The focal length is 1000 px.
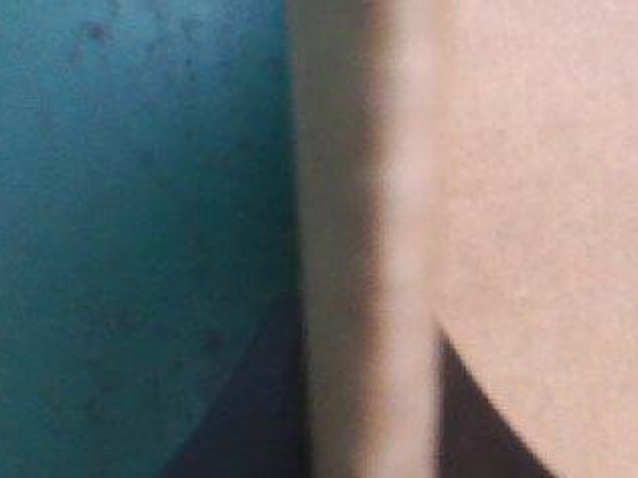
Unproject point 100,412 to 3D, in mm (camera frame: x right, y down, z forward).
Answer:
(-43, 34, 209)

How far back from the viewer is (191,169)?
201 mm

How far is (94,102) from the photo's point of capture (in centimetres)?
19.7

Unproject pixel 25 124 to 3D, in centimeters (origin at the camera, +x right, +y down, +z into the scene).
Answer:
(-5.7, -2.3, 19.7)

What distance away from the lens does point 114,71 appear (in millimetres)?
197

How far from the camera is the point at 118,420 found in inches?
8.23

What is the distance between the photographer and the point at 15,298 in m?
0.20

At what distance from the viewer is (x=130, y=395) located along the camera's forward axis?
0.21 meters

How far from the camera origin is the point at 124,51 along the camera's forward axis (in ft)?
0.64

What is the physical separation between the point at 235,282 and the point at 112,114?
1.65 inches

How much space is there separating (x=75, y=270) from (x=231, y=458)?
0.413ft

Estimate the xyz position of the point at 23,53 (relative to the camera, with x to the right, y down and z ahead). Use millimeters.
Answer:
(-58, -36, 195)

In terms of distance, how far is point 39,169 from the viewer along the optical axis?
0.20 m

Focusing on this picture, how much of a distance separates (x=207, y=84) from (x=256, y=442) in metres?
0.12

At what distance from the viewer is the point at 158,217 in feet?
0.66
